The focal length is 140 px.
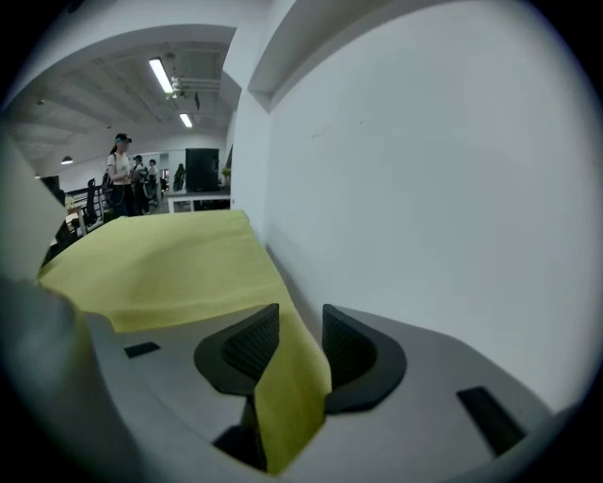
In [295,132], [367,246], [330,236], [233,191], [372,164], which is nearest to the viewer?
[372,164]

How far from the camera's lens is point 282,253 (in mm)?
743

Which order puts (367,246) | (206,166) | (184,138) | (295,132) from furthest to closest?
(184,138), (206,166), (295,132), (367,246)

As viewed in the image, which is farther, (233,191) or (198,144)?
(198,144)

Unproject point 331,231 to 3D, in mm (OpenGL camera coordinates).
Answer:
(86, 19, -399)

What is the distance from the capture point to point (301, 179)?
0.51 metres

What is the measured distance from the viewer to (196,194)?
51.69 inches

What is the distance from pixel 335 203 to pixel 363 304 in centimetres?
27.0

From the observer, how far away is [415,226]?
205 mm

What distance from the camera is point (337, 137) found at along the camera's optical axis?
0.32m

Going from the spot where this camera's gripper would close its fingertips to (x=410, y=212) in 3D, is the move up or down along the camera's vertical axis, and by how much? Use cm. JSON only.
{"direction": "up", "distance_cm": 9.7}

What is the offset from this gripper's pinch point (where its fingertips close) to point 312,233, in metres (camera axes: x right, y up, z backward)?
(0.045, 0.070, -0.378)

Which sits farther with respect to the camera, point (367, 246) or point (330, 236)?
point (330, 236)

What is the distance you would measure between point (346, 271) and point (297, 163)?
0.42m

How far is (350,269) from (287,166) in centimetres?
49.3

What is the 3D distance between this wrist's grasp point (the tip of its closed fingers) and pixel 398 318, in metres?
0.27

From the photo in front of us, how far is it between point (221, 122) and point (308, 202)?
6.07 m

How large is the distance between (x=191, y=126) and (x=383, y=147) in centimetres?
676.0

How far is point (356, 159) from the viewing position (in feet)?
0.94

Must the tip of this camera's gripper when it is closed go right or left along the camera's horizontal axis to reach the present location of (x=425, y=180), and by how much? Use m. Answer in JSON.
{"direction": "right", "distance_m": 0.206}

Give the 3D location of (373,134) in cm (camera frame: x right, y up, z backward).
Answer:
(14.9, 21.3, -23.6)

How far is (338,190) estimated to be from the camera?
350mm

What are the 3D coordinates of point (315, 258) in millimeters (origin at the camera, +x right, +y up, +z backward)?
(49, -71, -488)

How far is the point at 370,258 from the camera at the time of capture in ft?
0.96

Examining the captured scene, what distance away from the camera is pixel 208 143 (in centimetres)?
427.9

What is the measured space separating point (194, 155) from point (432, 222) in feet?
6.59

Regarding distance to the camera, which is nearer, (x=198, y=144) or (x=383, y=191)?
(x=383, y=191)
